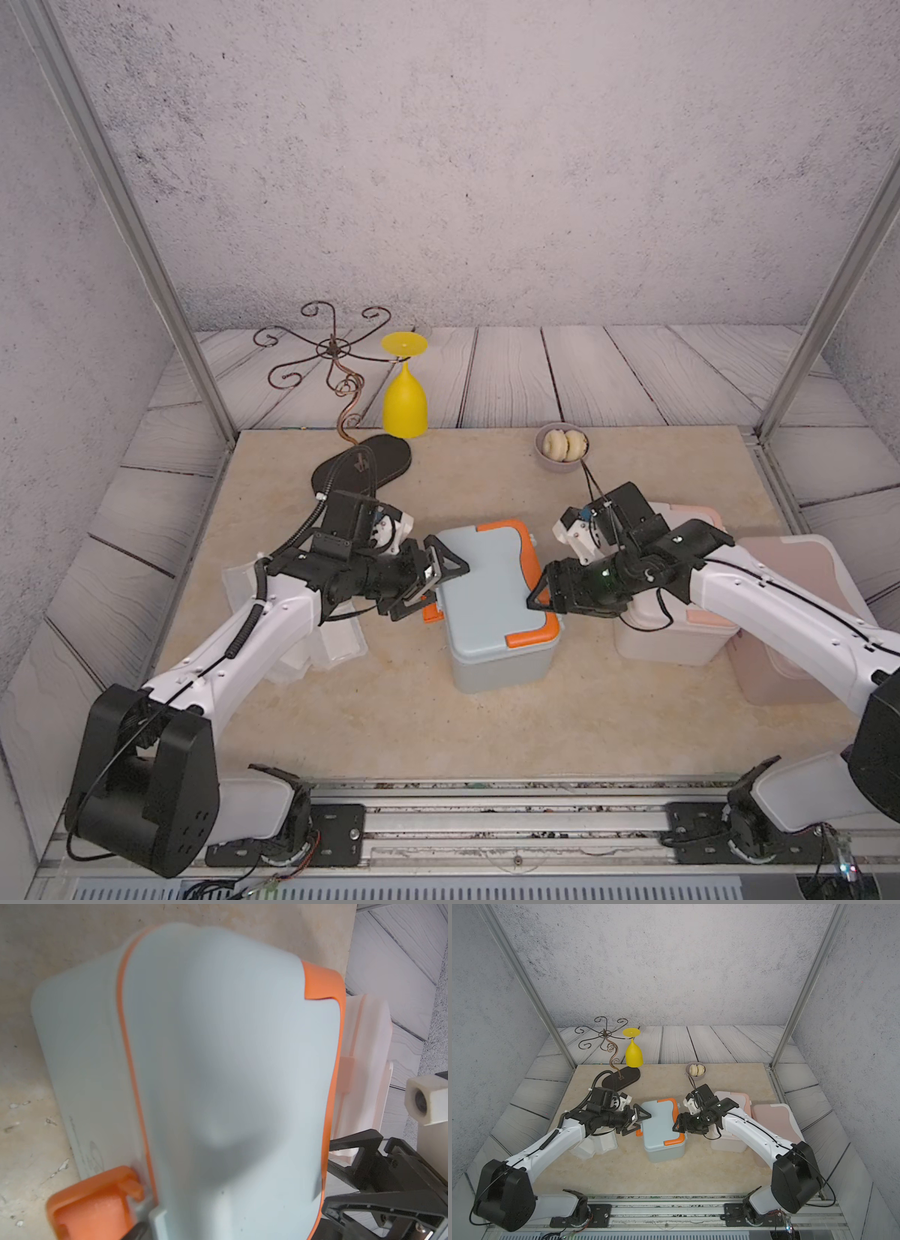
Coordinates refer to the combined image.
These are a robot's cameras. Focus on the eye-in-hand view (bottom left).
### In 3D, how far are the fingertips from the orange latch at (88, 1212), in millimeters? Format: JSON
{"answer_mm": 61}

